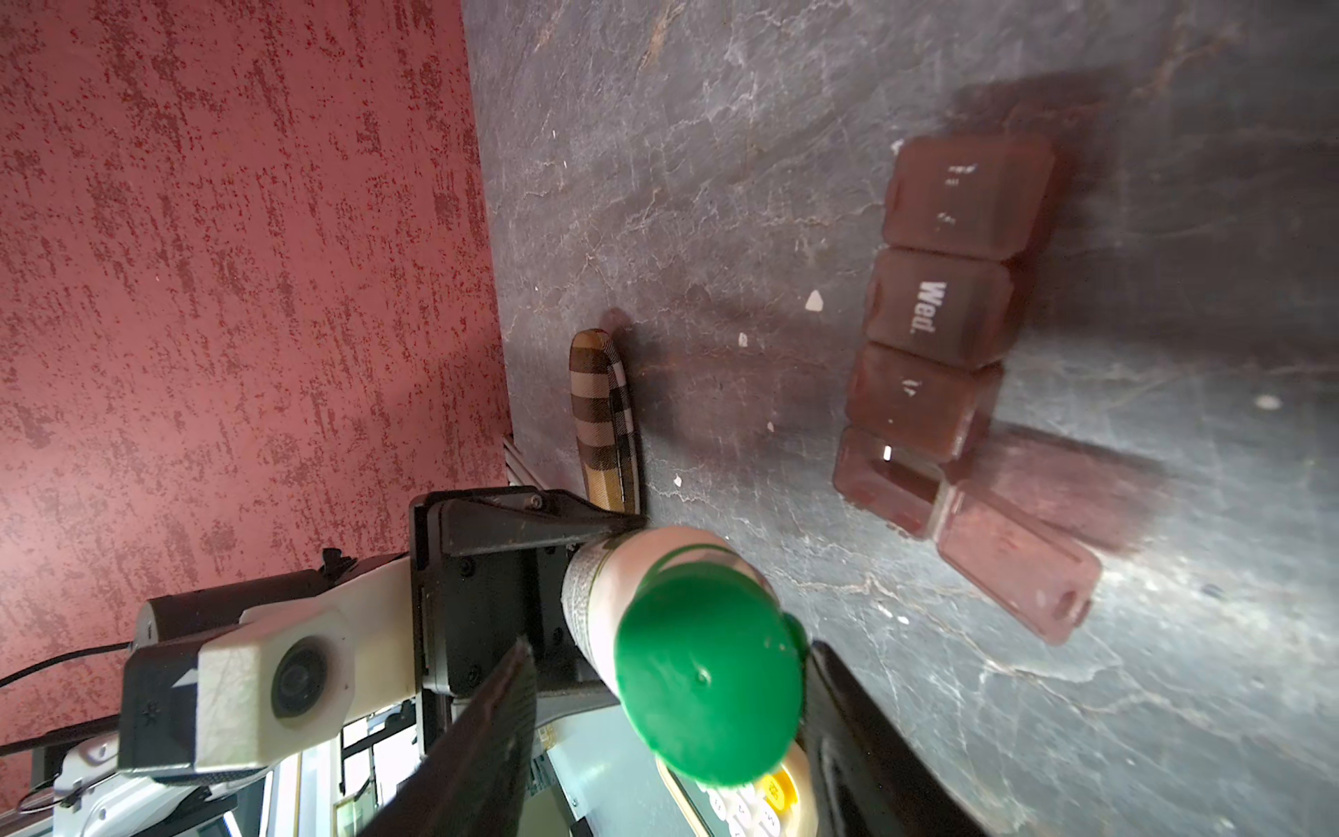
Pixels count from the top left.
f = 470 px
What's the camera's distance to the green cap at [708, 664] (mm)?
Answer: 81
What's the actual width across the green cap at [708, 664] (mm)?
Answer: 33
